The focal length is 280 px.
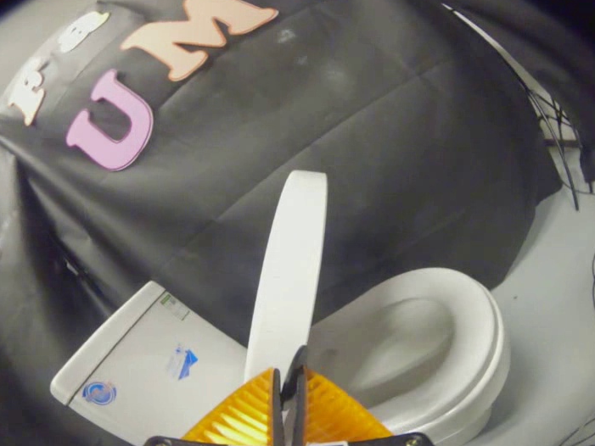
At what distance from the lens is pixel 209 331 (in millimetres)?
493

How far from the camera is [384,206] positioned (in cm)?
65.1

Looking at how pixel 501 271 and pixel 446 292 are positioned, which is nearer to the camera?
pixel 446 292

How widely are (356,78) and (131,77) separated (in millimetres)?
611

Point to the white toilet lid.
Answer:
[289, 270]

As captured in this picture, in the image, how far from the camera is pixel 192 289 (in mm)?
798

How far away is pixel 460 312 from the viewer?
301 millimetres

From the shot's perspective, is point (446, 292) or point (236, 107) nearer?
point (446, 292)

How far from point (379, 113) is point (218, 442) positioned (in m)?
0.68

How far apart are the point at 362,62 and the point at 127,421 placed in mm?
896

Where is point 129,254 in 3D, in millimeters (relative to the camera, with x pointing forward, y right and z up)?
(743, -517, -94)

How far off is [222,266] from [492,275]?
0.81 metres

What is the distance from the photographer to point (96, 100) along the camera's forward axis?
24.37 inches

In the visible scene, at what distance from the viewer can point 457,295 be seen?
0.32 meters

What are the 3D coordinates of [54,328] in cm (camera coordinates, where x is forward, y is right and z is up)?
(43.9, -60.1, -26.5)

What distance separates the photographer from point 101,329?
306 mm

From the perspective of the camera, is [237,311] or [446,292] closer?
[446,292]

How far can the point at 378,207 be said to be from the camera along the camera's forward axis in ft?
2.15
